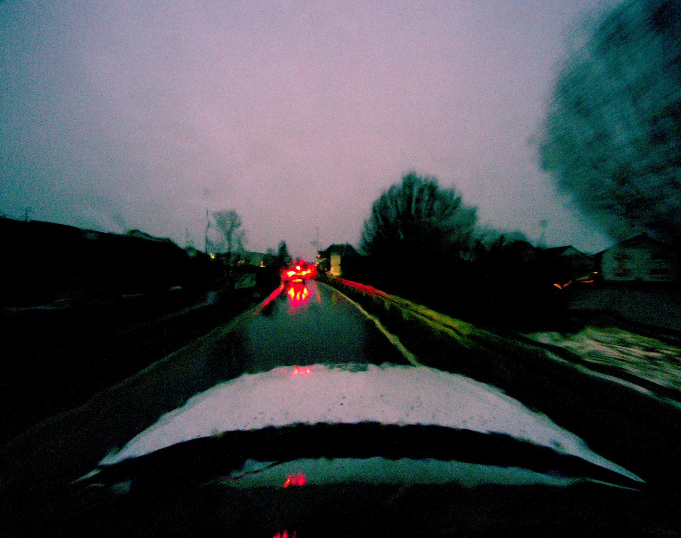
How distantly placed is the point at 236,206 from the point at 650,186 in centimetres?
1050

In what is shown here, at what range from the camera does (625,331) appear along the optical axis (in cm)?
1418

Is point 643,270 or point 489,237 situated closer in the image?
point 643,270

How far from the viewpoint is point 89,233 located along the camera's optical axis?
42.2 feet

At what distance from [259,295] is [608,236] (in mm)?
12524

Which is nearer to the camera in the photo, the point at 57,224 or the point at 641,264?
the point at 641,264

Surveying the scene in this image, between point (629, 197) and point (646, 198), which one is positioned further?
point (629, 197)

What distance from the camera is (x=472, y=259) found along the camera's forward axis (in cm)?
2063

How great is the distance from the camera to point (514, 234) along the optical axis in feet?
68.6

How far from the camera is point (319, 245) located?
42437 millimetres

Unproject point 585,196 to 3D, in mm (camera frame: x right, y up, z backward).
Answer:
(3505, 1027, -3717)

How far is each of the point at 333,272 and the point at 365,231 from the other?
27.8ft

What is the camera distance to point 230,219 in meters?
10.0

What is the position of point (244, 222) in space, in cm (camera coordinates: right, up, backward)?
(-378, 167, -961)

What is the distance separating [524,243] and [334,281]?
15588mm

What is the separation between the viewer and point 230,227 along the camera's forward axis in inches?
380

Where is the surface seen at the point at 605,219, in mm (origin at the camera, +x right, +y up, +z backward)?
(3715, 674, -3630)

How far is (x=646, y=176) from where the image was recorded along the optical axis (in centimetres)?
353

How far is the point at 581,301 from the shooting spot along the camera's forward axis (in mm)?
16335

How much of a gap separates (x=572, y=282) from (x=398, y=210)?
10670mm

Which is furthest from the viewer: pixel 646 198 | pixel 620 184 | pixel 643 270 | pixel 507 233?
pixel 507 233

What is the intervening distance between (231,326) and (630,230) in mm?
7898

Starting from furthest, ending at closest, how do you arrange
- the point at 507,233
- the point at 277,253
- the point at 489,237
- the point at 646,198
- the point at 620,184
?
the point at 277,253 → the point at 489,237 → the point at 507,233 → the point at 620,184 → the point at 646,198
